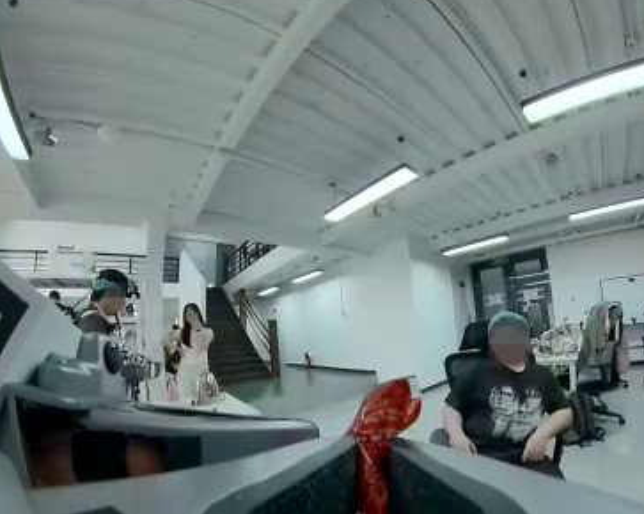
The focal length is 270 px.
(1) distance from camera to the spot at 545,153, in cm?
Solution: 223.1 cm
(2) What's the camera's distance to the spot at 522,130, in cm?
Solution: 202.2 cm
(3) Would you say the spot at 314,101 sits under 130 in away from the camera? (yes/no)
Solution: yes
